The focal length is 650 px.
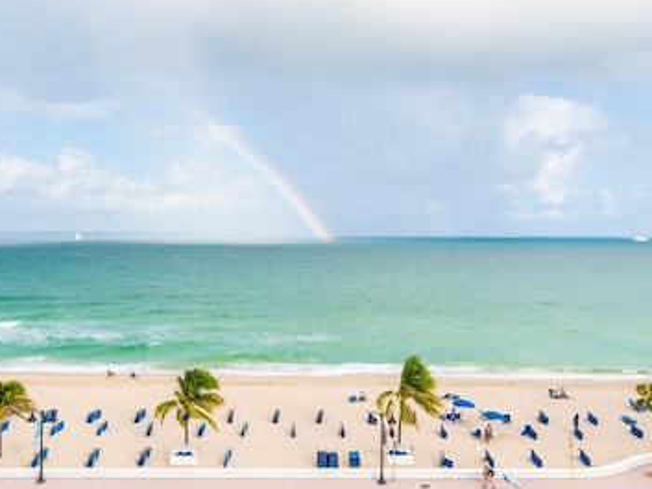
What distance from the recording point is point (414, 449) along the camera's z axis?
127 ft

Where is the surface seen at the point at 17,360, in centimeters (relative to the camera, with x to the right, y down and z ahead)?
(-3258, 1239, 6607)

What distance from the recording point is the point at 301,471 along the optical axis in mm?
32790

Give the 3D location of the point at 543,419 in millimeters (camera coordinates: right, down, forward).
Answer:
(14762, 12081, 44814)

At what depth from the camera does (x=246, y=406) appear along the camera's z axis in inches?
1847

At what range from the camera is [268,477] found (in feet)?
105

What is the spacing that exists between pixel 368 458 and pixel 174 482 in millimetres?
11308

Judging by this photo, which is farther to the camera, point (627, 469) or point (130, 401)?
point (130, 401)

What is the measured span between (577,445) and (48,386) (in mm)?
40256

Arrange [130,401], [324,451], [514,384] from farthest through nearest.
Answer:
1. [514,384]
2. [130,401]
3. [324,451]

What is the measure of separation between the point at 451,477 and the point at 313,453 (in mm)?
8568

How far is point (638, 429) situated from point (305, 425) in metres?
22.0

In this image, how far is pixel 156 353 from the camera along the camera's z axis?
71.5 m

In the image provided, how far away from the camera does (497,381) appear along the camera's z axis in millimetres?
60338

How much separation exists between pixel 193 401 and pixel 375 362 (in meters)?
38.0

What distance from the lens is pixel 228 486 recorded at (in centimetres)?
3071

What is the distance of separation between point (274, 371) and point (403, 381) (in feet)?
103

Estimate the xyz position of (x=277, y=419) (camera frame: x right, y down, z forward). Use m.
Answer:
(-3.32, 12.10, 43.77)

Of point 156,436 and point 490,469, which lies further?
point 156,436

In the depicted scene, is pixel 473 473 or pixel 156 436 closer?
pixel 473 473

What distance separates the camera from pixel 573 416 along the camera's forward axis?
152ft

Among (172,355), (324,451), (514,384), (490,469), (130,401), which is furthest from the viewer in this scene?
(172,355)

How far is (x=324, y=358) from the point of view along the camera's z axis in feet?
236
